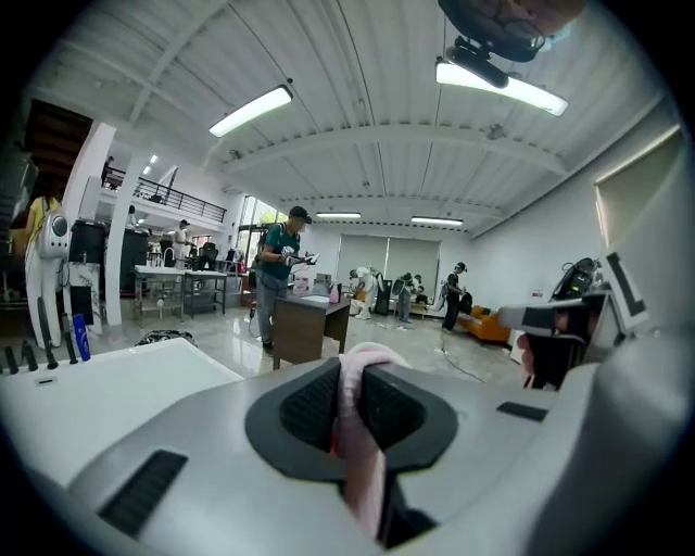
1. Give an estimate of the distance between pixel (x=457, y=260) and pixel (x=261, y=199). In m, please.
5.975
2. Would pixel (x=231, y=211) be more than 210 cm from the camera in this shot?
Yes
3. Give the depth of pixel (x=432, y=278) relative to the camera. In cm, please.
493.4
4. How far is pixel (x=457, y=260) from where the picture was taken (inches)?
184.3
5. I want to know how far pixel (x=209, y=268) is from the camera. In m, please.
3.644
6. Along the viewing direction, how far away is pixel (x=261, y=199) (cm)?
361.7
